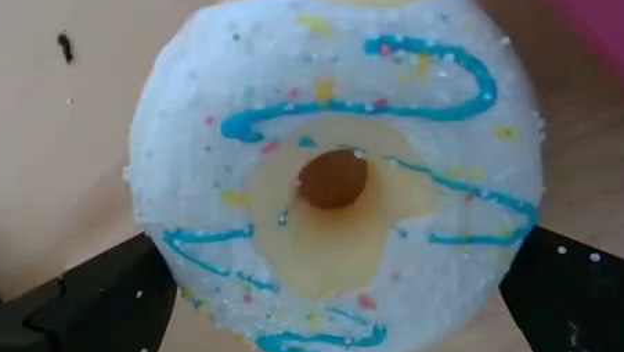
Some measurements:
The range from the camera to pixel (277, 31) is 6.7 cm.
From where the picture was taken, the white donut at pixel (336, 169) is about 9.4 cm away.
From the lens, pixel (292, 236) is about 8.7 cm away.
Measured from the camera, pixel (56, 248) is 15.3 cm away.
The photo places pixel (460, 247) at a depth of 8.1 cm.
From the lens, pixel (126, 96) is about 12.3 cm away.
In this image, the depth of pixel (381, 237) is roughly 8.5 cm.
